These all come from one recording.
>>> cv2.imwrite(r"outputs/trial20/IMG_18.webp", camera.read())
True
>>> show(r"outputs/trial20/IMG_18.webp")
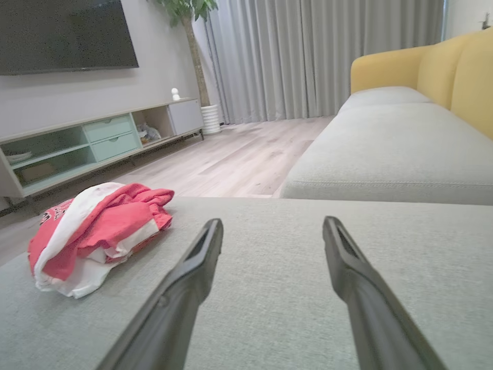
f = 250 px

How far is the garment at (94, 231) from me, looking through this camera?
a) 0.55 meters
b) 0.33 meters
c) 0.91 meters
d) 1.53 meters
b) 0.33 meters
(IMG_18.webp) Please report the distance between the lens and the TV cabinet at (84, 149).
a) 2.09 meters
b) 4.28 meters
a) 2.09 meters
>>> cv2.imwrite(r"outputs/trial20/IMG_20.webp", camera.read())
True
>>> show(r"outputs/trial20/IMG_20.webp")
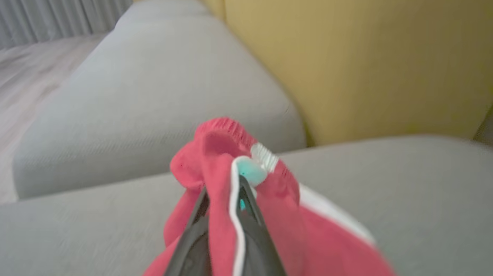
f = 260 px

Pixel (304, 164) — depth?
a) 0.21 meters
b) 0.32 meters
b) 0.32 meters
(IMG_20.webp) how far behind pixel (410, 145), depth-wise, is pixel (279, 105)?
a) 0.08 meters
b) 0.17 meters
b) 0.17 meters
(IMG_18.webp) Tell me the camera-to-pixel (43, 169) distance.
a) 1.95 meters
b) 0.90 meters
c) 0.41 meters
a) 1.95 meters
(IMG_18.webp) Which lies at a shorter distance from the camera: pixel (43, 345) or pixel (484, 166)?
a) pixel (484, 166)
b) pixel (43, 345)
b) pixel (43, 345)
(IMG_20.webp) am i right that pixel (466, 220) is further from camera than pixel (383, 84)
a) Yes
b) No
b) No
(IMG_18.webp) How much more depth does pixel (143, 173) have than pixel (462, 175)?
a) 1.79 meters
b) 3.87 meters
a) 1.79 meters
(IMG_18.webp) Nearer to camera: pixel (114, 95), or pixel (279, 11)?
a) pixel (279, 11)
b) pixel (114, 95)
b) pixel (114, 95)
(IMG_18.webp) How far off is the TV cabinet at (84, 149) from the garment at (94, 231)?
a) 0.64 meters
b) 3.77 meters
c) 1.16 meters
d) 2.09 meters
d) 2.09 meters
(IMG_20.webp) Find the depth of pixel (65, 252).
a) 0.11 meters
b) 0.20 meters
b) 0.20 meters
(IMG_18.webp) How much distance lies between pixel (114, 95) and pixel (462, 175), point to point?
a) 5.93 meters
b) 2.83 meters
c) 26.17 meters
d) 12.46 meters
b) 2.83 meters
